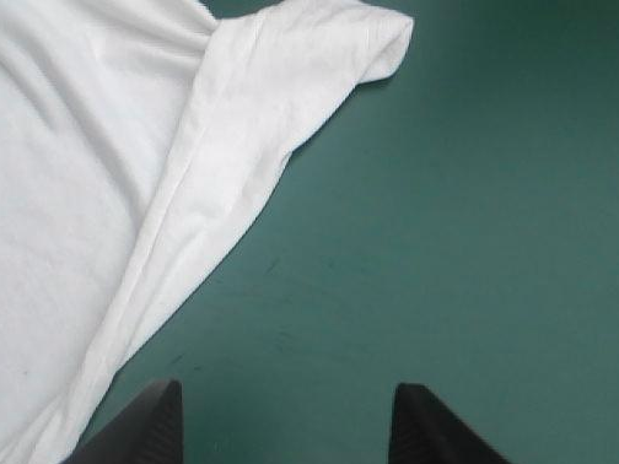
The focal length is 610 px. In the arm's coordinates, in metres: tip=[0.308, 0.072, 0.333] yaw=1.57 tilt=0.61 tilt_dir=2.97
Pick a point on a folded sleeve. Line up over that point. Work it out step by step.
Folded sleeve: pixel (321, 63)
Spot straight below the gripper: (228, 417)
Offset right in the picture ≈ 0.055 m
Offset up in the picture ≈ 0.242 m
Picture right, in the arm's axes = (cos(yaw), sin(yaw)) = (cos(1.57), sin(1.57)) = (0.001, 1.000)
Picture up, in the arm's axes = (-sin(yaw), cos(yaw)) = (-1.000, 0.001)
Move = offset right * picture right + offset up * picture up = 0.055 * (0.001, 1.000) + 0.242 * (-1.000, 0.001) = (-0.242, 0.055) m
Goal = tip + move = (0.308, 0.072) + (-0.242, 0.055) = (0.066, 0.127) m
Length of the move = sqrt((-0.242)^2 + 0.055^2) = 0.248 m
Lined up before moving (within 0.02 m)? 0.248 >= 0.02, so no
